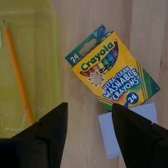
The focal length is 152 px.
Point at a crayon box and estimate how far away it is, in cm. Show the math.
Location: (112, 70)
Edge pixels: (84, 40), (137, 105)
Apparent span = √((137 − 84)² + (105 − 40)²) = 84 px
Actual span ≈ 11.7 cm
Distance from the camera = focal length × actual span / apparent span = 152 × 11.7 / 84 = 21.2 cm
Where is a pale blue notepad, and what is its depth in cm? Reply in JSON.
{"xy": [109, 135], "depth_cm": 20.9}
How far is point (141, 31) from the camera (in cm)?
21.2
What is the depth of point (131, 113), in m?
0.087
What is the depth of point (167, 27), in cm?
21.0
